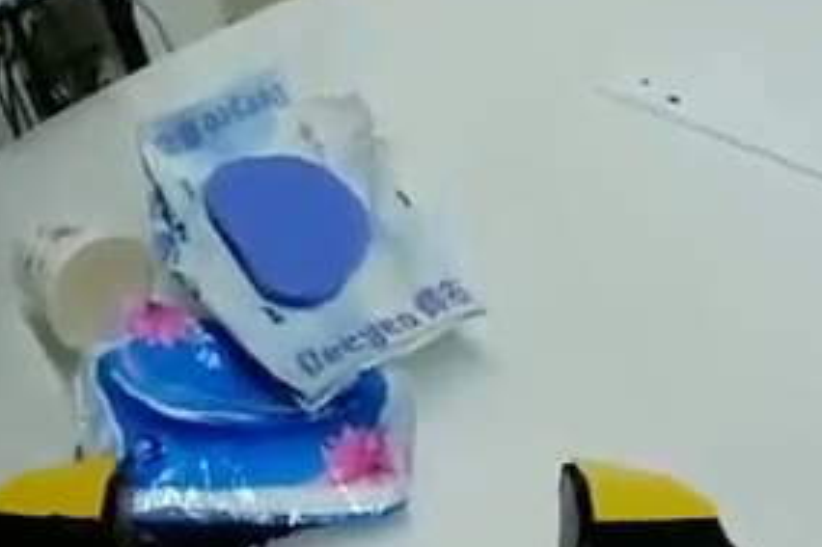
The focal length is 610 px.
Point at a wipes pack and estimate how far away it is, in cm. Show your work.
Location: (285, 227)
Endpoints: (189, 288), (390, 173)
Apparent span = √((390 - 189)² + (288 - 173)²) = 232 px
Real span ≈ 12.8 cm
Depth = focal length × real span / apparent span = 610 × 12.8 / 232 = 33.7 cm
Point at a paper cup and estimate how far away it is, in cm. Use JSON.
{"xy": [79, 273], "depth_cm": 31.5}
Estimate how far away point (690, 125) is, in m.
0.406
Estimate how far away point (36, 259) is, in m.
0.329
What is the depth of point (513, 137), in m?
0.434
